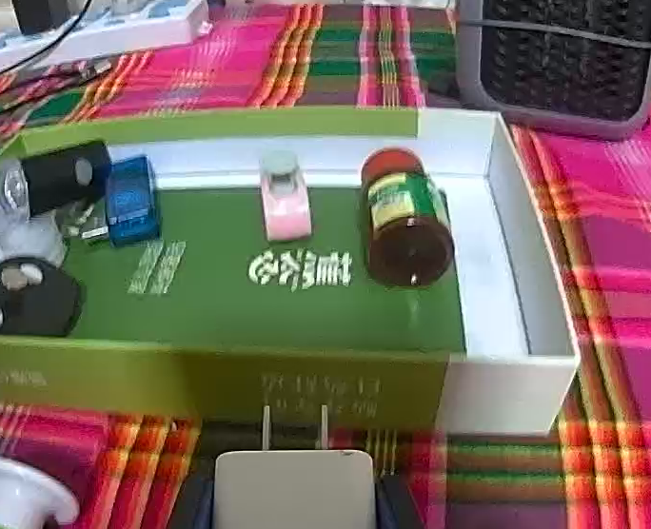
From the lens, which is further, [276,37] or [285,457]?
[276,37]

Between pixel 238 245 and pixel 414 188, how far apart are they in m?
0.076

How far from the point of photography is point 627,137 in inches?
12.45

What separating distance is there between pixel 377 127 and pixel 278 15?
303 mm

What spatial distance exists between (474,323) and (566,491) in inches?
2.73

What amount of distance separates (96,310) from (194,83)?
223mm

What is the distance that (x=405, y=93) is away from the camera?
1.128ft

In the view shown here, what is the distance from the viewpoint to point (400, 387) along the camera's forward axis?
155 millimetres

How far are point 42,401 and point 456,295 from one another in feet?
0.497

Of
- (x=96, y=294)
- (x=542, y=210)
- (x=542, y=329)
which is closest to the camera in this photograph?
(x=542, y=329)

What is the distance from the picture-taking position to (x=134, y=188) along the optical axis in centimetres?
25.1

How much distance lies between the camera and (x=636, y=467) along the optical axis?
0.508ft

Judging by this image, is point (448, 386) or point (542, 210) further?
point (542, 210)

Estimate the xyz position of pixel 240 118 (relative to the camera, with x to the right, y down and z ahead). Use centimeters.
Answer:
(-3.8, -6.8, 26.4)

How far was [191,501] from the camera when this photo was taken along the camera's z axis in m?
0.100

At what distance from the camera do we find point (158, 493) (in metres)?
0.156

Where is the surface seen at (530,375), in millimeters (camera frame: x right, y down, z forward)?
(55, 28, 148)

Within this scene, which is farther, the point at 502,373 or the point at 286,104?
the point at 286,104

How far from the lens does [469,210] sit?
25.3 centimetres

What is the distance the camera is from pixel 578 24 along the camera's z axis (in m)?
0.268

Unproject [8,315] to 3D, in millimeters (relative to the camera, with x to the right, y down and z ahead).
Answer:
(-114, 16, 189)

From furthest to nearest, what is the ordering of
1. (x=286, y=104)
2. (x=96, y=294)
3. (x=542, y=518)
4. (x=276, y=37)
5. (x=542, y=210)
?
(x=276, y=37), (x=286, y=104), (x=542, y=210), (x=96, y=294), (x=542, y=518)

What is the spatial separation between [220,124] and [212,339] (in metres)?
0.113
